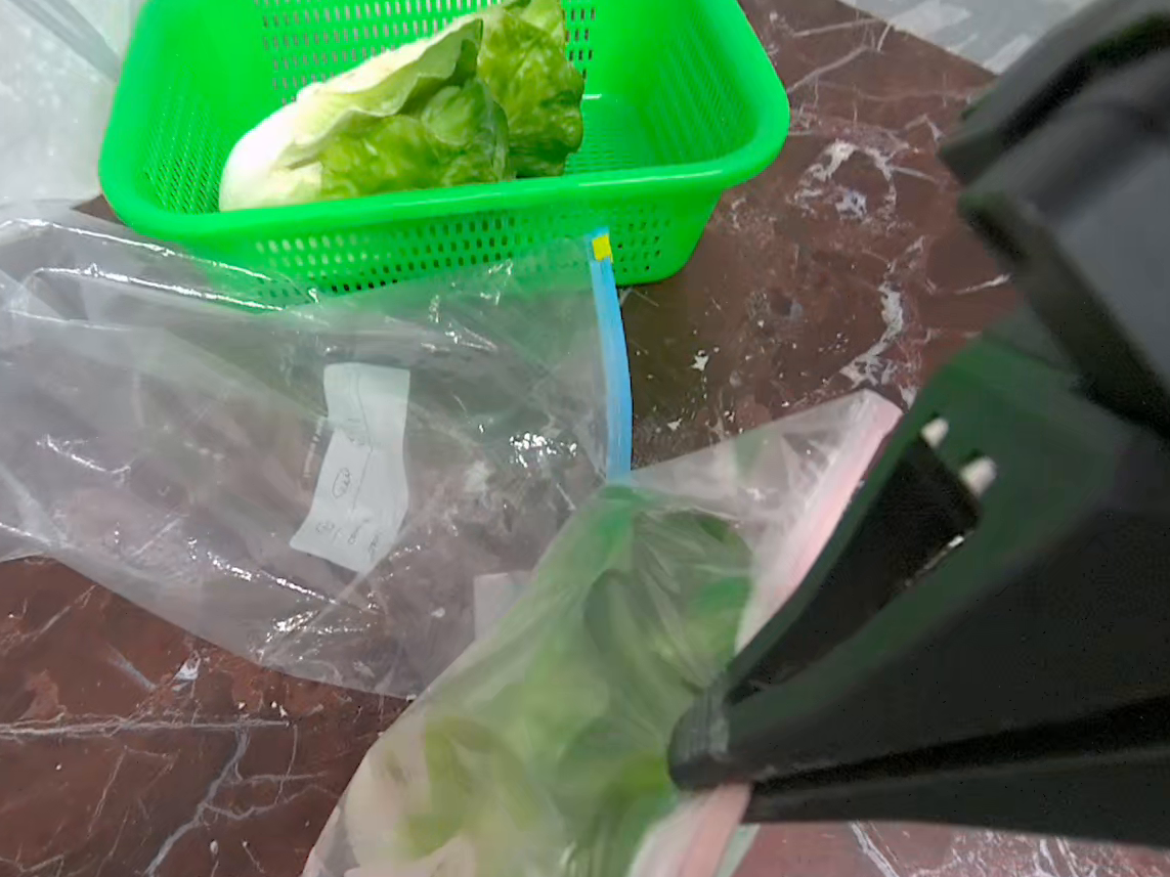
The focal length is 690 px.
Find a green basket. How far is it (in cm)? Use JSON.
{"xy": [256, 26], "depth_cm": 48.8}
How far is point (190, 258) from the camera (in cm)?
37.7
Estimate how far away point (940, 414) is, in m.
0.102
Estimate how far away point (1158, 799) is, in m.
0.071
